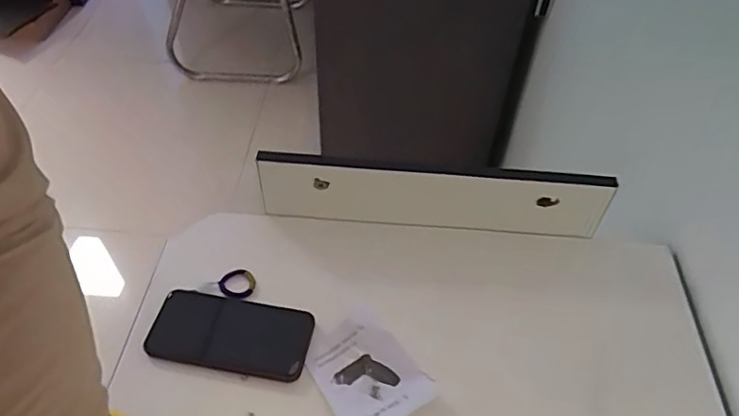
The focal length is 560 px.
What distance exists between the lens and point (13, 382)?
259 millimetres

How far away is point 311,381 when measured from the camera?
55.3cm

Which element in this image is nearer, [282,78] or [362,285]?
[362,285]

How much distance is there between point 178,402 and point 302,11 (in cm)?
168.3

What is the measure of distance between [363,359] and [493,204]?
0.24 metres

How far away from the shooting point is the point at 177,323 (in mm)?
594

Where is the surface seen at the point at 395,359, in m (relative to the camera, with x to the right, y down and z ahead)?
(0.026, 0.152, 0.562)

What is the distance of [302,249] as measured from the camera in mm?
682

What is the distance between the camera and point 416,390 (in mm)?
549

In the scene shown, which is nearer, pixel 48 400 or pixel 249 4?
pixel 48 400

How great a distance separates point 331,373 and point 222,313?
0.14 metres

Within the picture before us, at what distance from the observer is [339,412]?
0.54 meters

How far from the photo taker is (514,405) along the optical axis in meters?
0.55

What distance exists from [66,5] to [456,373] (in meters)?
2.50

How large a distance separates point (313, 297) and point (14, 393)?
0.37 meters

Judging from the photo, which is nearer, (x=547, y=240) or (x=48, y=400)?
(x=48, y=400)

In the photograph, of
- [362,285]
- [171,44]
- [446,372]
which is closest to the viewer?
[446,372]

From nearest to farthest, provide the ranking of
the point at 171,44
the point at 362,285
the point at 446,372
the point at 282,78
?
the point at 446,372 → the point at 362,285 → the point at 282,78 → the point at 171,44

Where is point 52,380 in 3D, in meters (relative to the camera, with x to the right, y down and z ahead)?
(-0.151, 0.082, 0.267)

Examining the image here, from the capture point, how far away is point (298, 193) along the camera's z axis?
0.67 metres

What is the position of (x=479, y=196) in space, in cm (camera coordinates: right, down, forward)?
(12.9, -1.4, 65.3)

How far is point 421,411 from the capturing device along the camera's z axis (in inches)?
20.47

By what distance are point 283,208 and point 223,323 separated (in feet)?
0.54
